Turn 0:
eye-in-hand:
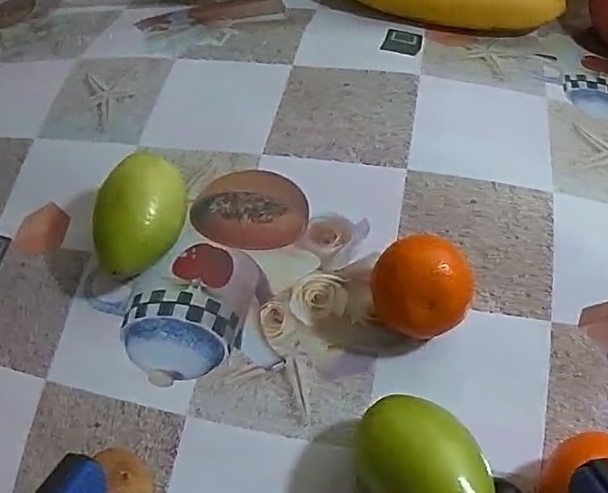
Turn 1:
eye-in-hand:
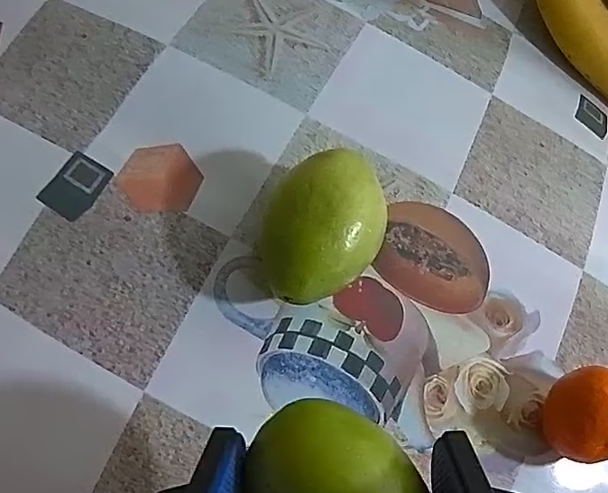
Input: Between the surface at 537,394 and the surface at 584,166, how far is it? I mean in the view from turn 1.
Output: ~0.114 m
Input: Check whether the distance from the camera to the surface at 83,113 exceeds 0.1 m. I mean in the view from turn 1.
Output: Yes
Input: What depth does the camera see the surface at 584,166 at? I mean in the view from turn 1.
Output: ~0.239 m
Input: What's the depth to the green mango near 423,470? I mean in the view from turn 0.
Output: ~0.146 m
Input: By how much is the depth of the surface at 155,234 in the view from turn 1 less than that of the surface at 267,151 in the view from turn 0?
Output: 0.067 m
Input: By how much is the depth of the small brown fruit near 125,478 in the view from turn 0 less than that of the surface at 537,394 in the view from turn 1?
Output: 0.026 m
